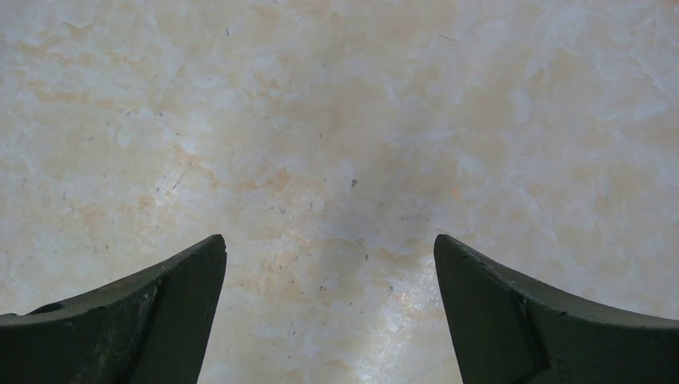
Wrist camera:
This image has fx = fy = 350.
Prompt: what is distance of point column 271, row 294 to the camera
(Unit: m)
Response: 0.27 m

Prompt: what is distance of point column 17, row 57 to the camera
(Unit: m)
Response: 0.29 m

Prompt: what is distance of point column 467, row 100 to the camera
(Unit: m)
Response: 0.26 m

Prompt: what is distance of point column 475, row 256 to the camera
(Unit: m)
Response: 0.11 m

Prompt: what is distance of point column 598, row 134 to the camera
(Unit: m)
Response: 0.25 m

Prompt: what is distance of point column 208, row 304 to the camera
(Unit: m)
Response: 0.12 m

